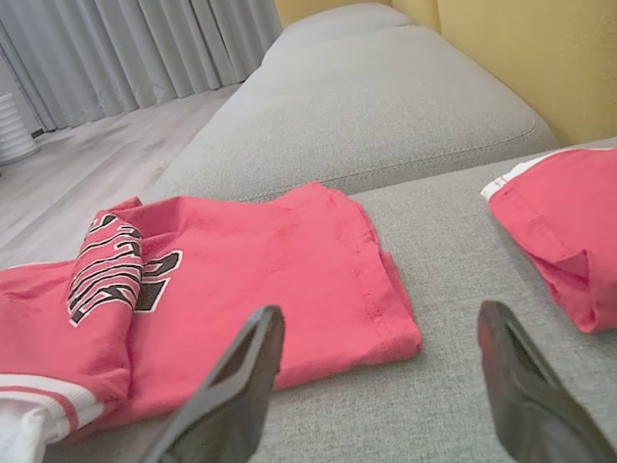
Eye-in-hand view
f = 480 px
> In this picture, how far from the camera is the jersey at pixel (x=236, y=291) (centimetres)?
About 29.6 centimetres
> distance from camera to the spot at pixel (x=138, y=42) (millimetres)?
About 3507 millimetres
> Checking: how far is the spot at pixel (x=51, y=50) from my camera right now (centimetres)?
About 355.8 centimetres
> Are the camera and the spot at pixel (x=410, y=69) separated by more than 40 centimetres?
Yes
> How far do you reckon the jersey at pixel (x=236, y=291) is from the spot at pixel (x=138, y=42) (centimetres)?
About 361.8 centimetres
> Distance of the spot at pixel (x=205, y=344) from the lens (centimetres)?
About 25.1 centimetres
